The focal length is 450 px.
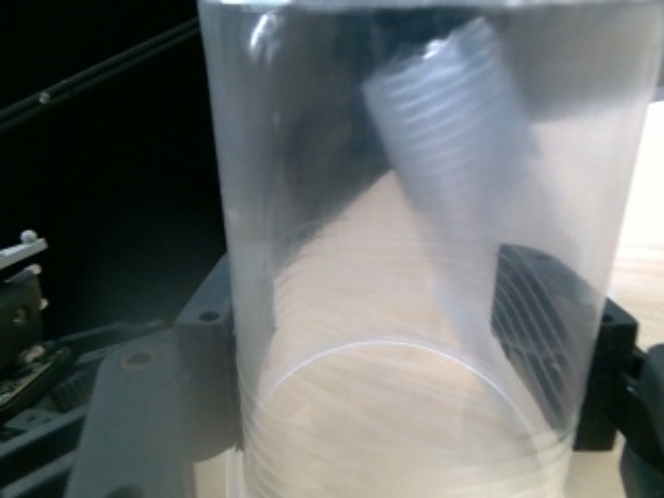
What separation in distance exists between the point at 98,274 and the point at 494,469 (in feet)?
4.150

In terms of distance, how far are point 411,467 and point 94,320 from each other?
1.268 m

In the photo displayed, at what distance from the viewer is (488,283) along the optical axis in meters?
0.067

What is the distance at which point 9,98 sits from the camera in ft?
3.410

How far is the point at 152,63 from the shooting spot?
3.954ft

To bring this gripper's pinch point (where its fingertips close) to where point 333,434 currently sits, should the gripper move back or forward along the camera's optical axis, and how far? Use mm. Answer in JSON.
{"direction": "back", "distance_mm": 39}

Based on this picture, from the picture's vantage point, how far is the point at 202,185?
130.1 cm

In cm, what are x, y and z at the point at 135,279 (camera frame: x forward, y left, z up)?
(122.0, 52.7, -8.1)

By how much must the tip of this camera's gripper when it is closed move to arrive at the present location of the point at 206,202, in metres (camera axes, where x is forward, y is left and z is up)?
(1.200, 0.374, 0.144)

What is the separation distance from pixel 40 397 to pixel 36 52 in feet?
3.826

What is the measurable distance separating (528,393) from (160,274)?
50.56 inches

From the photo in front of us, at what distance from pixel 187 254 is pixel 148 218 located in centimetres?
14.4

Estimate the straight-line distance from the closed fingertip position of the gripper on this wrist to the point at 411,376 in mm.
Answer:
42

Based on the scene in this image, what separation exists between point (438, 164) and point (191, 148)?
1.311 m

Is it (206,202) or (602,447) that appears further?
(206,202)

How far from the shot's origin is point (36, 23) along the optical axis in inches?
41.78

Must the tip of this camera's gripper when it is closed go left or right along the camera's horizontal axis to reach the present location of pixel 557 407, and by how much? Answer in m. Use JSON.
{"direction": "right", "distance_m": 0.025}

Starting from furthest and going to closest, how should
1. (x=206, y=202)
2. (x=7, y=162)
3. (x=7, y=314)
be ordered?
(x=206, y=202) > (x=7, y=162) > (x=7, y=314)

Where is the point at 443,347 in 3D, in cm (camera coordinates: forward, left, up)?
(7.1, -1.8, -1.6)

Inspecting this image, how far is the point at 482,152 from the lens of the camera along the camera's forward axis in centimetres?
6.0

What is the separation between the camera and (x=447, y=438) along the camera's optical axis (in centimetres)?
7.3

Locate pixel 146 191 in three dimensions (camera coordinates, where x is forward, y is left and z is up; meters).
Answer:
(1.222, 0.499, 0.154)

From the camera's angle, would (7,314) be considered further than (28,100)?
No

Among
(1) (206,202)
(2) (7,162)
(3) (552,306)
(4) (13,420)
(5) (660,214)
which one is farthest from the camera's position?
(1) (206,202)

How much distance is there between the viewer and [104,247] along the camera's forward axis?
1.177 m

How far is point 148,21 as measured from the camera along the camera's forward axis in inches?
47.07

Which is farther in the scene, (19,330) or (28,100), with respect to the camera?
(28,100)
